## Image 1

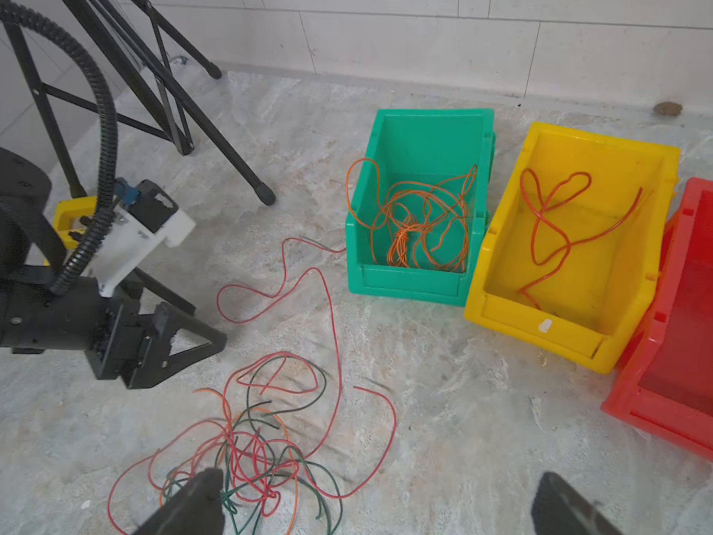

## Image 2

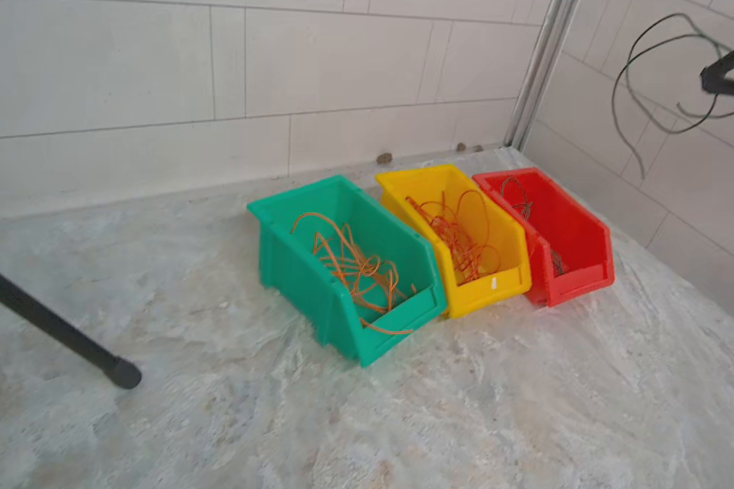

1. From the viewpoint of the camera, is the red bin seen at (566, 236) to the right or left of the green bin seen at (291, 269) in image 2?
Right.
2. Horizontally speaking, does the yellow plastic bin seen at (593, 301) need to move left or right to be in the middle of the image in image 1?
Left.
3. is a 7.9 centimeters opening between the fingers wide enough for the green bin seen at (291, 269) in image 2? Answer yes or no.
No.
